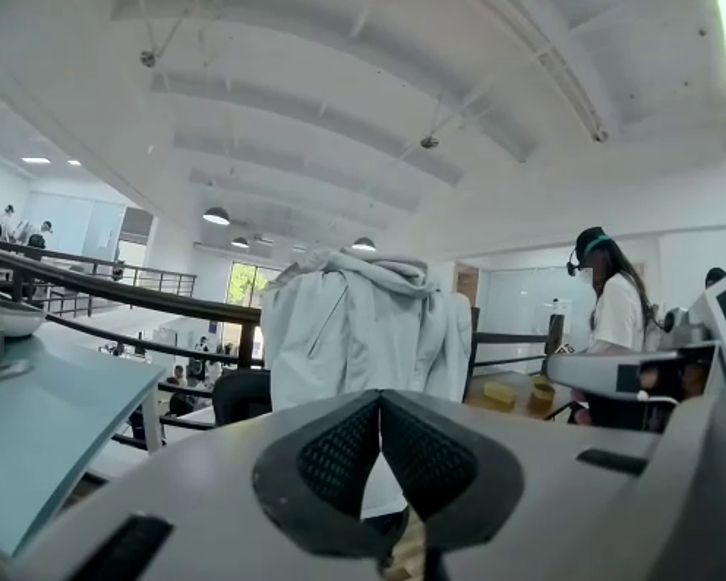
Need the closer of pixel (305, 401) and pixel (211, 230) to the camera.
pixel (305, 401)
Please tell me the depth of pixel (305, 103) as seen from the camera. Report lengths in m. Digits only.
2.7
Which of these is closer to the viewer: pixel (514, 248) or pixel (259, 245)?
pixel (514, 248)
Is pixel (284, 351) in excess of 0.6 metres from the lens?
Nope.
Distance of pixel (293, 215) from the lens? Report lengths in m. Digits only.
6.2
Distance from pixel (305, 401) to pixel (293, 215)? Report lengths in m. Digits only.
6.7
